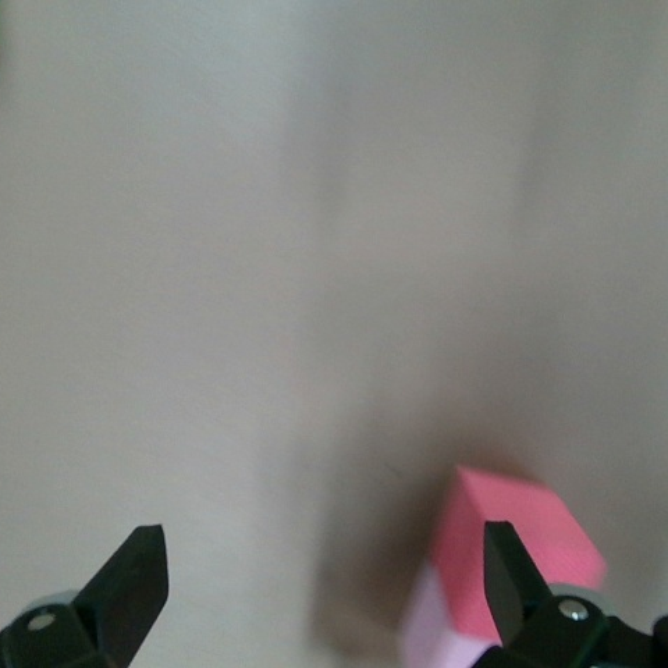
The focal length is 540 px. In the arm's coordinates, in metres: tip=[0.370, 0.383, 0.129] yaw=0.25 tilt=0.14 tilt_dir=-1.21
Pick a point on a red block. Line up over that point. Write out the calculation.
Red block: pixel (555, 542)
Where the gripper would land: (334, 384)
Error right in the picture: about 0.105 m
Error up in the picture: about -0.062 m
Picture right, in the arm's axes = (cos(yaw), sin(yaw)) = (cos(0.25), sin(0.25)) = (0.969, 0.247)
Picture up, in the arm's axes = (-sin(yaw), cos(yaw)) = (-0.247, 0.969)
Move = error right * picture right + error up * picture up = 0.105 * (0.969, 0.247) + (-0.062) * (-0.247, 0.969) = (0.117, -0.034) m
Goal = tip + move = (0.370, 0.383) + (0.117, -0.034) = (0.487, 0.349) m
Distance to move = sqrt(0.117^2 + (-0.034)^2) = 0.122 m
Lined up already (within 0.02 m)? 0.122 >= 0.02, so no
